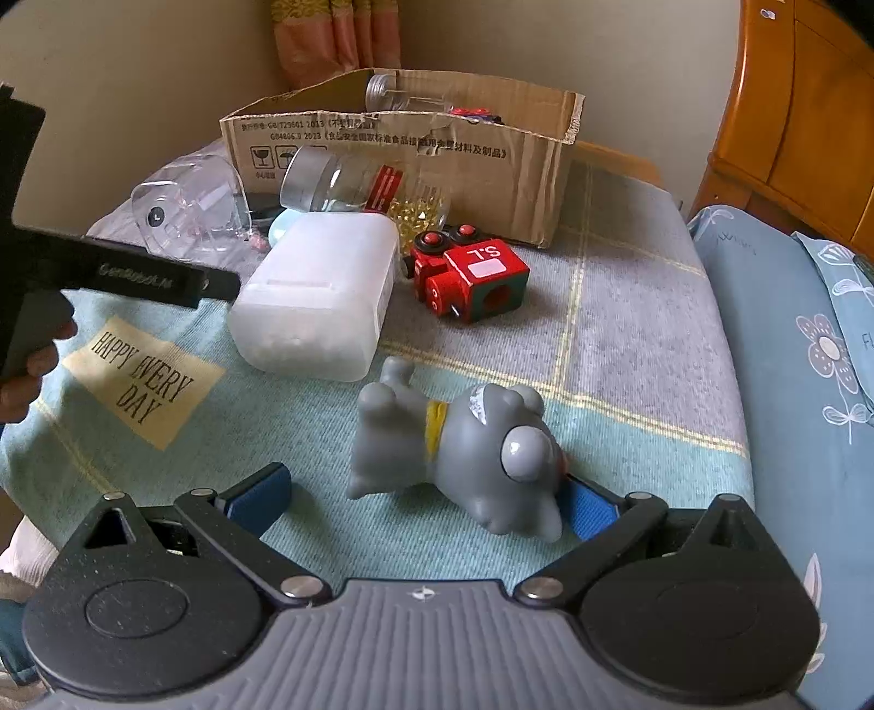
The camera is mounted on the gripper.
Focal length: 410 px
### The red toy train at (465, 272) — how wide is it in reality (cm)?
Around 5.7 cm across.

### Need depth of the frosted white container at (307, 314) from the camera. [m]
Looks like 0.158 m.

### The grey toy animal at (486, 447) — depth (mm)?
About 113 mm.

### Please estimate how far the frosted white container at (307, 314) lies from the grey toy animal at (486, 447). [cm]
Close to 9.1 cm.

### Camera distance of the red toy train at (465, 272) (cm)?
The depth is 19.5 cm.

